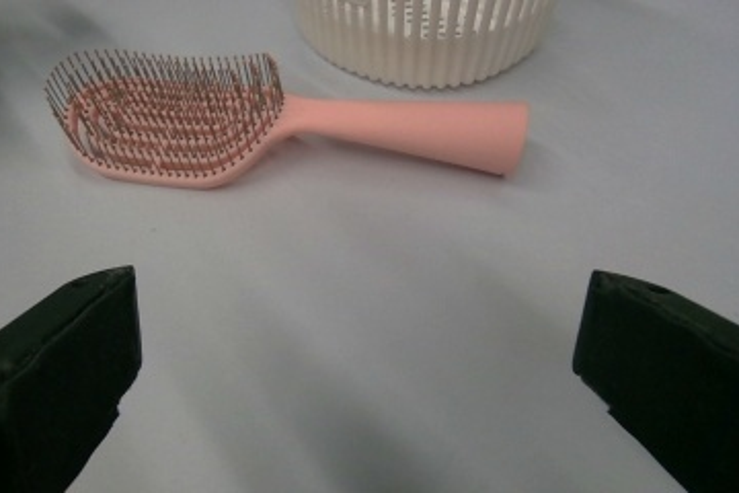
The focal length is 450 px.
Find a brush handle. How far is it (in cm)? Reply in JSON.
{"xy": [467, 134], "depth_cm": 18.4}
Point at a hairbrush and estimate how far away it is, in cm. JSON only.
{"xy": [171, 120], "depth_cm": 22.6}
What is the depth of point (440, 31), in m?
0.204
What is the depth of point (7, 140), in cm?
25.8
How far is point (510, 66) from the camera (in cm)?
23.1
